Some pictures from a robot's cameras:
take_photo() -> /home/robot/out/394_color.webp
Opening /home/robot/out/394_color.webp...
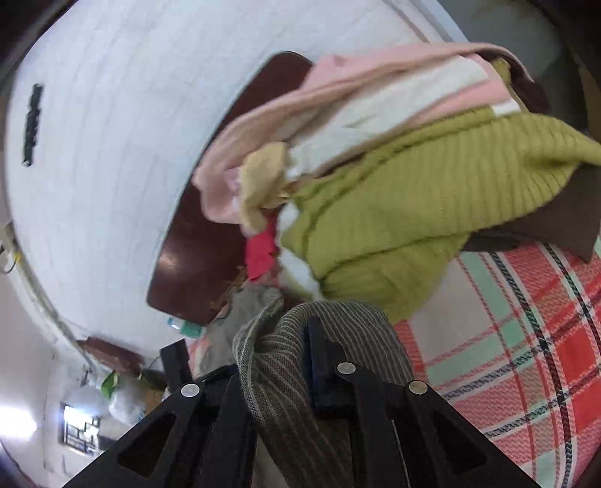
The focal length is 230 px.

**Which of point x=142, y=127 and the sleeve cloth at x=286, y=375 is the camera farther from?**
That's point x=142, y=127.

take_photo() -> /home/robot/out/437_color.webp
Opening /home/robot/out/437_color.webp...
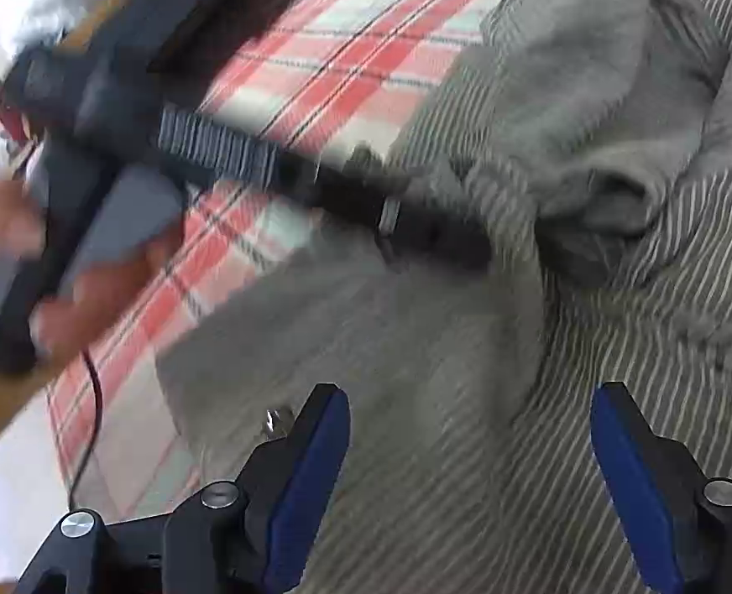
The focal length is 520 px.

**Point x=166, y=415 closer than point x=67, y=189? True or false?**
false

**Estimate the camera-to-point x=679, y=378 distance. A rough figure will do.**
Somewhere near 0.13m.

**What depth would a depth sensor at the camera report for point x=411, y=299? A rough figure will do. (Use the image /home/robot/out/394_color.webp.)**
0.20m or so.

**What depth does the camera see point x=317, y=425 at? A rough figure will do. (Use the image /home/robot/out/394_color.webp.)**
It's roughly 0.07m from the lens.

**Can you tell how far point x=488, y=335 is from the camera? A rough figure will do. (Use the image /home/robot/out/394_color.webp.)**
It's roughly 0.13m from the lens.

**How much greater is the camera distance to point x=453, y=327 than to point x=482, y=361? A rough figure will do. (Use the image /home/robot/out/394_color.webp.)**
Roughly 0.03m.

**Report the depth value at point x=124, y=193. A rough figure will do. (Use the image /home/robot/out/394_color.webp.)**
I'd estimate 0.39m.

